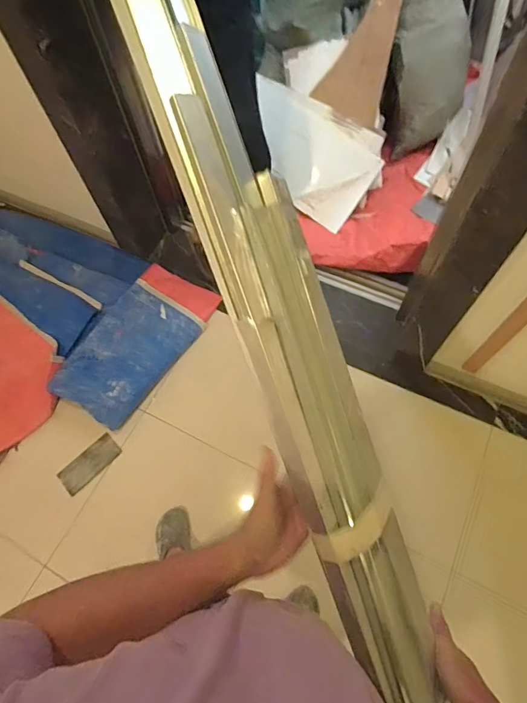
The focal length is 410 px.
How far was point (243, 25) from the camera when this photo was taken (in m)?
1.21

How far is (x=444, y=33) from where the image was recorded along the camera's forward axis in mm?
1752

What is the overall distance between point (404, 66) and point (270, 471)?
2071mm

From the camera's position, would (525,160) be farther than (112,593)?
Yes

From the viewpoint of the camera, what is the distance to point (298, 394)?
0.47 metres

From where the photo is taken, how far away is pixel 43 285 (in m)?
1.89

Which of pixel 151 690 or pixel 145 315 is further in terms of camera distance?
pixel 145 315

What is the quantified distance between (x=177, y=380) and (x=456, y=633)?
1374 millimetres

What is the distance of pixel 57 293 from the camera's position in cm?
187.4

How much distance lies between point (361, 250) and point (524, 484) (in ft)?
3.92

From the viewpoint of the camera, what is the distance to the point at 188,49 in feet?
1.49

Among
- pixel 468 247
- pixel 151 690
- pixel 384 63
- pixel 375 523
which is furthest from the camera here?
pixel 384 63

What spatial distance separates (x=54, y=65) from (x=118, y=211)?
1.817ft

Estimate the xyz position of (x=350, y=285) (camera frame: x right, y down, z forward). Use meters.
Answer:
(0.384, -0.291, 1.808)

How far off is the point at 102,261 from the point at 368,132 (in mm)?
1351

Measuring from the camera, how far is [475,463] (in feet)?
4.83

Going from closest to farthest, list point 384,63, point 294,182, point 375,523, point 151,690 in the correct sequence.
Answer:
point 151,690
point 375,523
point 384,63
point 294,182

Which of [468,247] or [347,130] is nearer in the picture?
[468,247]

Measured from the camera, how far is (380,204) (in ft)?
6.56

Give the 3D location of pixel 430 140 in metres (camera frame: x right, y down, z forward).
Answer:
(0.853, -1.082, 2.091)

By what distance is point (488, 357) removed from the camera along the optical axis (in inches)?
53.78

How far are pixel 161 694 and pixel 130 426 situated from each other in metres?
1.41

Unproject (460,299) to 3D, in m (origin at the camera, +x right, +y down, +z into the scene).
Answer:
(0.551, -0.147, 1.144)
